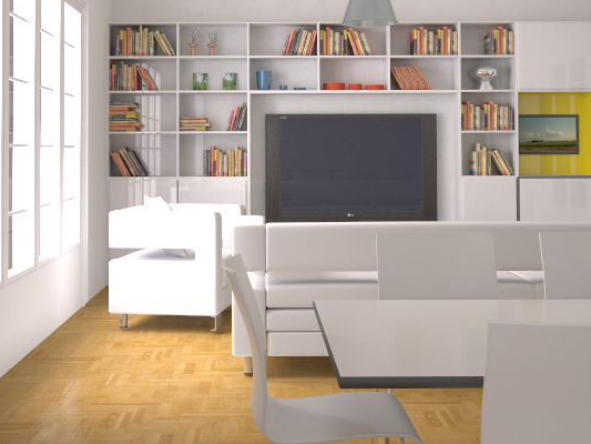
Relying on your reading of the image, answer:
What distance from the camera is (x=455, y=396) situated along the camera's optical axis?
5182mm

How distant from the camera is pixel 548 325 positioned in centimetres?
195

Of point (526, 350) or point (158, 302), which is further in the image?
point (158, 302)

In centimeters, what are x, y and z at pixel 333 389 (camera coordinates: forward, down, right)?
(533, 88, 20)

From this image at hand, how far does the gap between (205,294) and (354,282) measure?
157 centimetres

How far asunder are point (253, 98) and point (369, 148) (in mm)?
1230

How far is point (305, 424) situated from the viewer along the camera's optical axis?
9.71 ft

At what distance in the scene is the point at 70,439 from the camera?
4.41 meters

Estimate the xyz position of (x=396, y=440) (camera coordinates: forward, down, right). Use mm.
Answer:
(4423, 942, 437)

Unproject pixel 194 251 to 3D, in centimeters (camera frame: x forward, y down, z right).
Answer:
(745, 22, -76)

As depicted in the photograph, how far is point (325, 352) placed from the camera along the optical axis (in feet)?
18.2

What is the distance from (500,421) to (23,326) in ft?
14.9

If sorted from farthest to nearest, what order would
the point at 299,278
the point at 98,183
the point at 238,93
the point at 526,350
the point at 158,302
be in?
the point at 238,93
the point at 98,183
the point at 158,302
the point at 299,278
the point at 526,350

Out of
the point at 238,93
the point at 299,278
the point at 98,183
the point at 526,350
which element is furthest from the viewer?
the point at 238,93

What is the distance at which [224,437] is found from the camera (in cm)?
444

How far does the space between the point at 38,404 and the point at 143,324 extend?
2.26m

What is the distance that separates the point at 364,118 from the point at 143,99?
7.07ft

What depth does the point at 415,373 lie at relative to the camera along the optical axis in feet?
7.99

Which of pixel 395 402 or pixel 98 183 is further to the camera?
pixel 98 183

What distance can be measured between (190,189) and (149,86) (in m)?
1.06

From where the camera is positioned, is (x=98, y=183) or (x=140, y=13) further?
(x=140, y=13)

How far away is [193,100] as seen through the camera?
9492 mm

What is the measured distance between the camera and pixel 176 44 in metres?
9.17
